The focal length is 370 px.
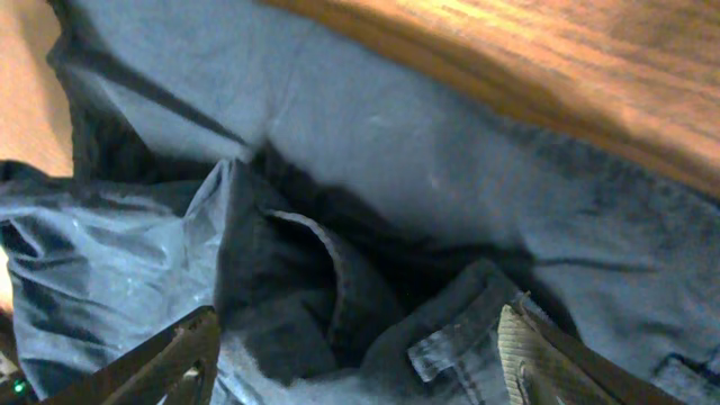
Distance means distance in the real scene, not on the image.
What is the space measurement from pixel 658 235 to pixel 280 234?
158mm

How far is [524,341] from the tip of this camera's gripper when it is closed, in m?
0.040

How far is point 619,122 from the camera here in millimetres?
158

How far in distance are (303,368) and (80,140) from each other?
0.942 feet

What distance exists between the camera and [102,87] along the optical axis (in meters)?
0.275

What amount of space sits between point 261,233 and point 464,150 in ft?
0.332

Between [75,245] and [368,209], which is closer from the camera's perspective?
[368,209]

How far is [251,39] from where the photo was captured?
8.70 inches

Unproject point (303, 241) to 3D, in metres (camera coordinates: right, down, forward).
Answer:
(-0.027, 0.021, 0.186)

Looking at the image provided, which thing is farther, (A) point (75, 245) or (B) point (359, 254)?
(A) point (75, 245)

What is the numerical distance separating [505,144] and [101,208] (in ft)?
0.833

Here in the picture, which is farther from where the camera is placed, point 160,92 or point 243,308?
point 160,92

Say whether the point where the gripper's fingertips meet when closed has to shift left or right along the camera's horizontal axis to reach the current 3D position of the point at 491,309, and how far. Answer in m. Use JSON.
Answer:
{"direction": "right", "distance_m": 0.049}

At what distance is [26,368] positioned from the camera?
329 millimetres

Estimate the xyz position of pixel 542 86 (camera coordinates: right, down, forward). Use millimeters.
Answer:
(85, -53, 166)

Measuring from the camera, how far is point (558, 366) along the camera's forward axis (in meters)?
0.067

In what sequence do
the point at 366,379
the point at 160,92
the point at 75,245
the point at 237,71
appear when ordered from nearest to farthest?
1. the point at 366,379
2. the point at 237,71
3. the point at 160,92
4. the point at 75,245

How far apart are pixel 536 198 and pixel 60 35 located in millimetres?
364

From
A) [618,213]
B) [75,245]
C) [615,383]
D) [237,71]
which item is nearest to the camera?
[615,383]

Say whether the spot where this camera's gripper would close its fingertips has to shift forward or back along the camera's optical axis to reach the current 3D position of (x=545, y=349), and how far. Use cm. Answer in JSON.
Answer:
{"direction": "back", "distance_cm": 2.2}

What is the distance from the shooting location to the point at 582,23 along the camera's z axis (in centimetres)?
15.5

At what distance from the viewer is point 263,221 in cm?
18.2

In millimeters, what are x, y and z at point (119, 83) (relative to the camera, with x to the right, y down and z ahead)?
(-175, -86, 267)

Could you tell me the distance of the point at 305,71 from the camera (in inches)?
8.06

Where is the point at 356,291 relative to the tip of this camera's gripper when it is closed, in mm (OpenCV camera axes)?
(0, 4, 60)

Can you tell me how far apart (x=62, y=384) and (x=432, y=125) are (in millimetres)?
397

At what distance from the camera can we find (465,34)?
0.174m
